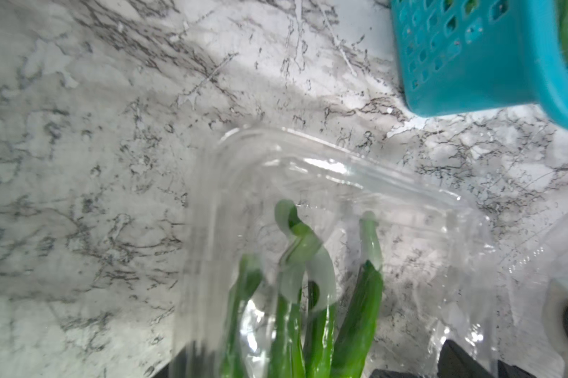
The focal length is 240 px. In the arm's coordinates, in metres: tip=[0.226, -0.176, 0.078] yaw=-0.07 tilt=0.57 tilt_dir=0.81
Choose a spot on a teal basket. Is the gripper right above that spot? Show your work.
Teal basket: at (481, 58)
Going straight down, the gripper lands at: (278, 293)
Gap right in the image ≈ 0.082 m
Gap up in the image ≈ 0.119 m
Image right, in the arm's axes = (cos(yaw), sin(yaw)) = (cos(-0.07), sin(-0.07)) = (0.998, -0.070)
Image up, in the arm's axes = (-sin(yaw), cos(yaw)) = (0.070, 0.998)
Move = gap right × image right + gap up × image up = 0.082 × (0.998, -0.070) + 0.119 × (0.070, 0.998) = (0.090, 0.113) m
Goal = tip + move = (0.226, -0.176) + (0.090, 0.113) = (0.316, -0.063) m
Length of the move = √(0.090² + 0.113²) = 0.144 m
Lined up (within 0.02 m)? 0.144 ≥ 0.02, so no
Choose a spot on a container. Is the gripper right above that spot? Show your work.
Container: at (431, 290)
Going straight down, the gripper lands at: (278, 293)
Gap right in the image ≈ 0.128 m
Gap up in the image ≈ -0.013 m
Image right, in the arm's axes = (cos(yaw), sin(yaw)) = (cos(-0.07), sin(-0.07)) = (0.998, -0.070)
Image up, in the arm's axes = (-sin(yaw), cos(yaw)) = (0.070, 0.998)
Move = gap right × image right + gap up × image up = 0.128 × (0.998, -0.070) + (-0.013) × (0.070, 0.998) = (0.127, -0.022) m
Goal = tip + move = (0.226, -0.176) + (0.127, -0.022) = (0.353, -0.198) m
Length of the move = √(0.127² + (-0.022)²) = 0.129 m
Lined up (within 0.02 m)? 0.129 ≥ 0.02, so no
